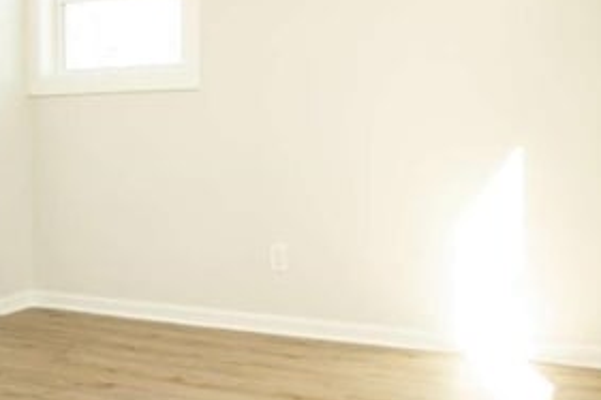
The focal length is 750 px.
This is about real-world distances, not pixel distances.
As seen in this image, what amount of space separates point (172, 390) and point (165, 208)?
126 centimetres

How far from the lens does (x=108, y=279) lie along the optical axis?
4.08 metres

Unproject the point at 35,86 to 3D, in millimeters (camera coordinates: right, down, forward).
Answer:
(-1515, -648, 4134)

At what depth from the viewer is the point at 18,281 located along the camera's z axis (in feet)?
13.7

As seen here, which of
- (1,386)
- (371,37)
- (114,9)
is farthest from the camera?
(114,9)

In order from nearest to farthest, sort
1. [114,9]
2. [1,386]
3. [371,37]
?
[1,386], [371,37], [114,9]

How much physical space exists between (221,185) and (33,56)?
1387mm

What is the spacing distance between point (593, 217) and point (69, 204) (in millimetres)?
2684

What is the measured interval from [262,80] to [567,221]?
1.52 metres

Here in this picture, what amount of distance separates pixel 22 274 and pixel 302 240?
170cm

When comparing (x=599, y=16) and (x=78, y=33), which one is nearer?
(x=599, y=16)

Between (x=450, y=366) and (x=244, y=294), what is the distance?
109 centimetres

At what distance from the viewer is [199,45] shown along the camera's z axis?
12.2 feet

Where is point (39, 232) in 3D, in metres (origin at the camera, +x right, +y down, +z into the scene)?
(-1.50, 0.18, 4.24)

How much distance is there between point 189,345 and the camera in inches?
137

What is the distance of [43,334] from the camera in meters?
3.65

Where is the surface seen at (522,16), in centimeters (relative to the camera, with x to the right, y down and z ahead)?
(94, -78, 317)

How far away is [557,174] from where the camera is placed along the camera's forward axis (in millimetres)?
3180

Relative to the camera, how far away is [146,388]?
288cm

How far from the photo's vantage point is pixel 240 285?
3773mm

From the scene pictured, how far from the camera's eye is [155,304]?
396 cm

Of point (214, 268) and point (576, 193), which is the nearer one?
point (576, 193)
